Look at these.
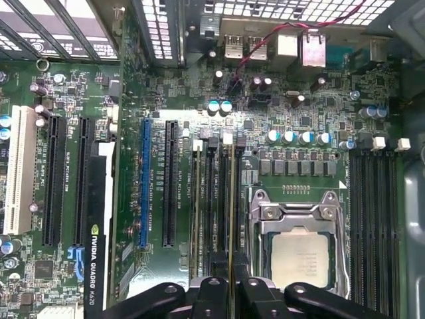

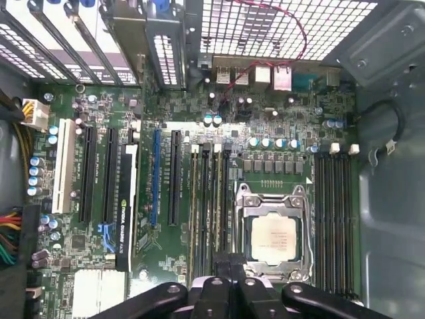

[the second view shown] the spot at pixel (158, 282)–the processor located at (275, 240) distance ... 11.7 cm
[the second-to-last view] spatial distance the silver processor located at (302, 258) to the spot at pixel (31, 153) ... 20.7 cm
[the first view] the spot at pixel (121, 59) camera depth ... 12.7 cm
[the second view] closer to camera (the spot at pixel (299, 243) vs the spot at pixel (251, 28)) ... the spot at pixel (251, 28)
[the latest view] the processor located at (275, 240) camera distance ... 24.9 cm
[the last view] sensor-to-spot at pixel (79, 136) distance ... 25.1 cm
